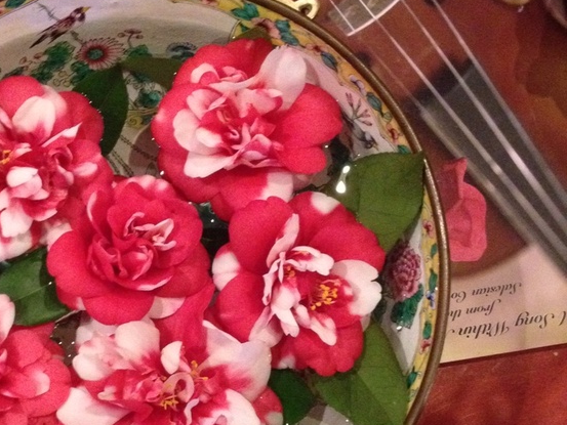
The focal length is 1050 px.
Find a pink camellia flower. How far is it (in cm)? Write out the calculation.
Pixel: (167, 410)
Opposite edges: (59, 408), (278, 412)
Apparent span = √((278 − 59)² + (412 − 408)²) = 219 px
Real span ≈ 8.7 cm
Depth = focal length × real span ÷ apparent span = 1050 × 8.7 ÷ 219 = 41.7 cm
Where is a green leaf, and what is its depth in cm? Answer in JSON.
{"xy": [370, 387], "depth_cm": 43.6}
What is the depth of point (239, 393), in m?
0.418
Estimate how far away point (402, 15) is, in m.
0.507
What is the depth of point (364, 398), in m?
0.436
